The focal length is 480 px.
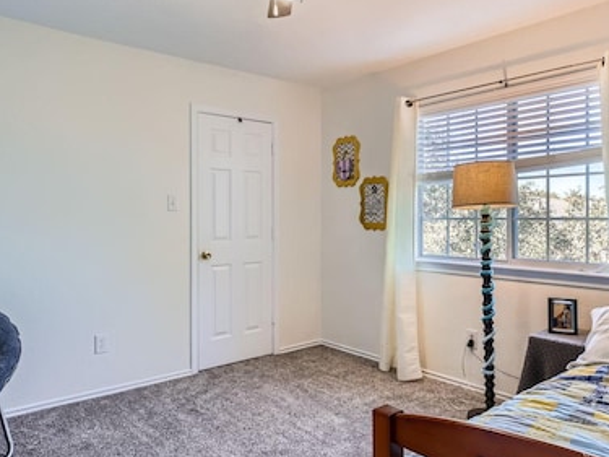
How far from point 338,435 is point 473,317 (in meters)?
1.27

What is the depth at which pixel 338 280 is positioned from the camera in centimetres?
435

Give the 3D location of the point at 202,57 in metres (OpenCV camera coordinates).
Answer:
(-0.77, -1.30, 3.58)

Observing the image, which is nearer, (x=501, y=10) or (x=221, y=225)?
(x=501, y=10)

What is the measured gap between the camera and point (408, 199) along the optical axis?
11.8 ft

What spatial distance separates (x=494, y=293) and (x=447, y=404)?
0.78 metres

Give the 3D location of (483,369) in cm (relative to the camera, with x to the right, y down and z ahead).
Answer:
(114, 90, 307)

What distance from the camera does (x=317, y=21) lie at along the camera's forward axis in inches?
113

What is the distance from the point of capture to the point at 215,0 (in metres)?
2.59

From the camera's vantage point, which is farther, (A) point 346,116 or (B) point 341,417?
(A) point 346,116

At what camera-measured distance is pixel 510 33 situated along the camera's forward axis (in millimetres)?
3053

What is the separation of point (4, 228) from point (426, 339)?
116 inches

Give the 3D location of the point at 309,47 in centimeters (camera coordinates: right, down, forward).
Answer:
(4, -129, 334)

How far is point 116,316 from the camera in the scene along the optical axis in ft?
11.1

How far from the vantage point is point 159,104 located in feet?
11.6

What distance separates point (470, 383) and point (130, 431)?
7.29 feet

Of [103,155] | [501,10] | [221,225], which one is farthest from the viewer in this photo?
[221,225]

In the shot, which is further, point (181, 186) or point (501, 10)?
point (181, 186)

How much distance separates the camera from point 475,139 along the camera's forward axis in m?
3.33

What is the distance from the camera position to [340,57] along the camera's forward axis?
3553mm

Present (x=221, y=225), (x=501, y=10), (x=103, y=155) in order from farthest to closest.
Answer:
(x=221, y=225) > (x=103, y=155) > (x=501, y=10)

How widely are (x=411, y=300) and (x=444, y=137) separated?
124cm

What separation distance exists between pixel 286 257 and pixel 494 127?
206 cm
